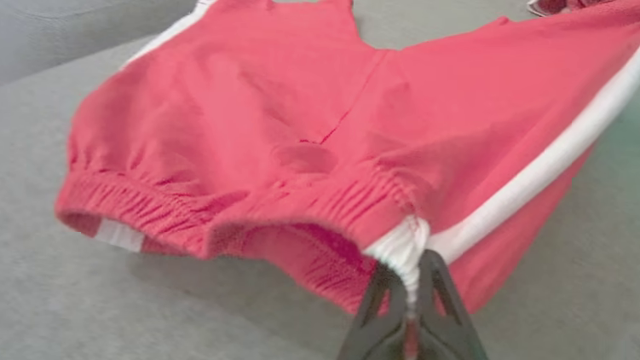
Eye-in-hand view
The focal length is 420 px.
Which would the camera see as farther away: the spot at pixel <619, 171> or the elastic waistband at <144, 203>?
the spot at pixel <619, 171>
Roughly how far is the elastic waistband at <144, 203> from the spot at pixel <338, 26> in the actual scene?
around 24.2 centimeters
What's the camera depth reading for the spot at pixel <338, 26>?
around 36.2 centimeters
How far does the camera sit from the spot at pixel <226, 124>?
around 24.3 centimeters
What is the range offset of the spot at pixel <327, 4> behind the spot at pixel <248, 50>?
around 6.1 centimeters
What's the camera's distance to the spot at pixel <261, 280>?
around 20.3 centimeters
